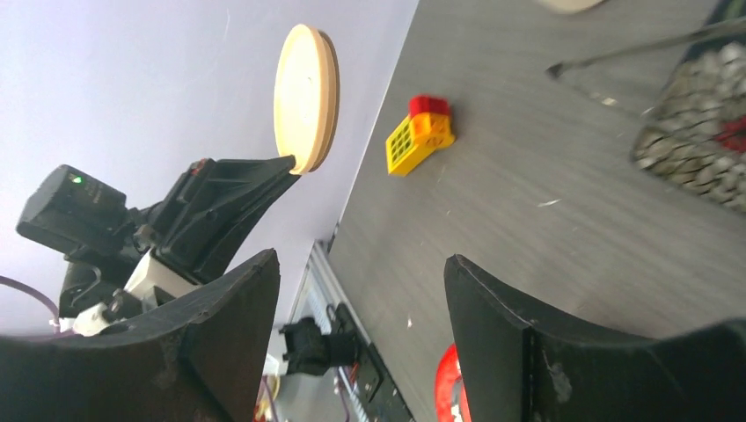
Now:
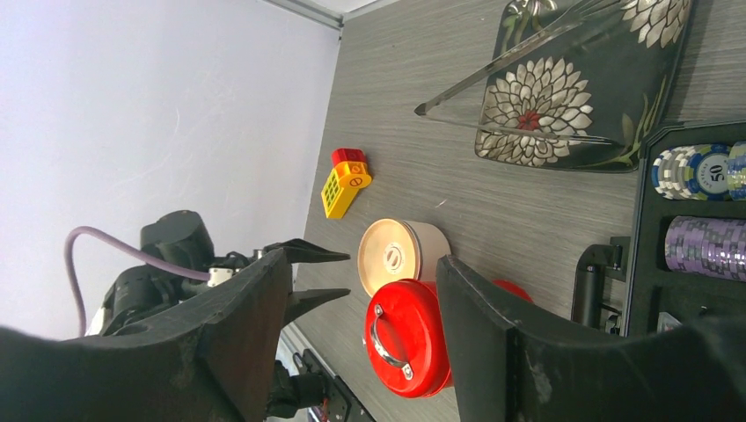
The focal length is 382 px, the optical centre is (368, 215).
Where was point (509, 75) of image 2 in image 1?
[729, 50]
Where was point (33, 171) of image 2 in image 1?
[62, 69]
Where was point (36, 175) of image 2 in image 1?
[65, 73]
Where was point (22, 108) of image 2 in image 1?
out of view
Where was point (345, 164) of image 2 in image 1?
[425, 117]
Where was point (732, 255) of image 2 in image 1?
out of view
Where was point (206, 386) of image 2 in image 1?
on the gripper
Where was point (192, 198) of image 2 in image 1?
[237, 119]
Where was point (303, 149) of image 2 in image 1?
[370, 76]
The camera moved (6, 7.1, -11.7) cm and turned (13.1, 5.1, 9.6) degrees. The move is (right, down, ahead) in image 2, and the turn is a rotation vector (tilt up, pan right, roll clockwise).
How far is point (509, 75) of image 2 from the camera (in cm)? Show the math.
In image 1: (729, 50)
Lens distortion: small
With the camera's turn undone = (729, 50) rotated by (-13.1, -5.1, -9.6) degrees = (625, 107)
Parallax in x = 625 - 509 = 116 px
Pixels from centre = 625 - 368 = 257 px
Depth = (focal length * move right - pixels from centre * move ahead) / parallax = (382 * 6 - 257 * (-11.7)) / 116 = (2292 - (-3006.9)) / 116 = 5298.9 / 116 = 45.7 cm
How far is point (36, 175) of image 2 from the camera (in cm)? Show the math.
In image 1: (65, 73)
Lens distortion: small
With the camera's turn undone = (65, 73) rotated by (-13.1, -5.1, -9.6) degrees = (7, 214)
Parallax in y = 214 - 175 = 39 px
Pixels from centre = 214 - 215 = -1 px
Depth = (focal length * move down - pixels from centre * move ahead) / parallax = (382 * 7.1 - (-1) * (-11.7)) / 39 = (2712.2 - 11.7) / 39 = 2700.5 / 39 = 69.2 cm
